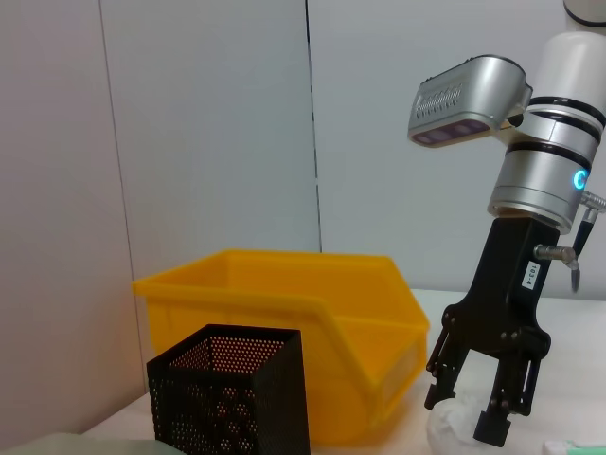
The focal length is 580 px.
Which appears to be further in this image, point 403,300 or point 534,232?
point 403,300

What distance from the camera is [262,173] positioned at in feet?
2.485

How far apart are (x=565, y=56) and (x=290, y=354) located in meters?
0.264

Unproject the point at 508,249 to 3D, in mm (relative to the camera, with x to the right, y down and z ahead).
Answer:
(138, 13, 377)

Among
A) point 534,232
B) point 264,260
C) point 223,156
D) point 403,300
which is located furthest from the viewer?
point 223,156

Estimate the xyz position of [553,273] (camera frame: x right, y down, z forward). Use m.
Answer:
(0.344, 0.058, 0.780)

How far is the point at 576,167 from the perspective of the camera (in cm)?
37.3

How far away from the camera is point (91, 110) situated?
508 mm

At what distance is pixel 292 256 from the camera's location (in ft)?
1.855

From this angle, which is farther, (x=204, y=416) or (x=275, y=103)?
(x=275, y=103)

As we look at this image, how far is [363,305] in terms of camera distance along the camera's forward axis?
21.01 inches

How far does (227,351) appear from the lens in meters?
0.401

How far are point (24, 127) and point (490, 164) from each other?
22.77 inches

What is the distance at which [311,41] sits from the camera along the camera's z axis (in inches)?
33.65

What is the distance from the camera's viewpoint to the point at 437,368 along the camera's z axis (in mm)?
405

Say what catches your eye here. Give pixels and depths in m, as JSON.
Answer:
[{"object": "paper ball", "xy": [454, 426], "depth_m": 0.382}]

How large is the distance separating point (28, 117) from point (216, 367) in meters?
0.244

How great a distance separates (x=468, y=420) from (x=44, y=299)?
334 mm
